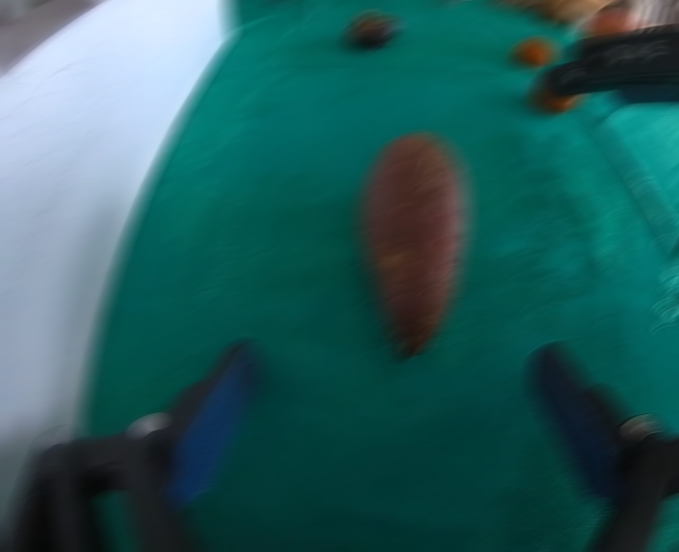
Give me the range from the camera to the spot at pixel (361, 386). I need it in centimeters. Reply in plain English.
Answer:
It's roughly 11.8 centimetres from the lens.
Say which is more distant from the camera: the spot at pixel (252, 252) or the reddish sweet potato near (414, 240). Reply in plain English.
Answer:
Probably the spot at pixel (252, 252).
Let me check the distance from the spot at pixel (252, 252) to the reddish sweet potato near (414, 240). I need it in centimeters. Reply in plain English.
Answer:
About 7.1 centimetres.
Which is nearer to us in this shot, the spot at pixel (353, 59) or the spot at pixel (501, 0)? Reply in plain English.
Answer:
The spot at pixel (353, 59), by the look of it.
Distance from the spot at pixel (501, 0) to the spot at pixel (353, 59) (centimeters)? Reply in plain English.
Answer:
It's about 32.8 centimetres.
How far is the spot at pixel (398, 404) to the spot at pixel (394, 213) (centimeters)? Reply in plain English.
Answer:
It comes to 6.1 centimetres.
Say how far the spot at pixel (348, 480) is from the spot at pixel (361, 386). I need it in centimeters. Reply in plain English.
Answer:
My estimate is 3.1 centimetres.
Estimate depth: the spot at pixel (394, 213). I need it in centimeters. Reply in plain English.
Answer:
About 11.7 centimetres from the camera.
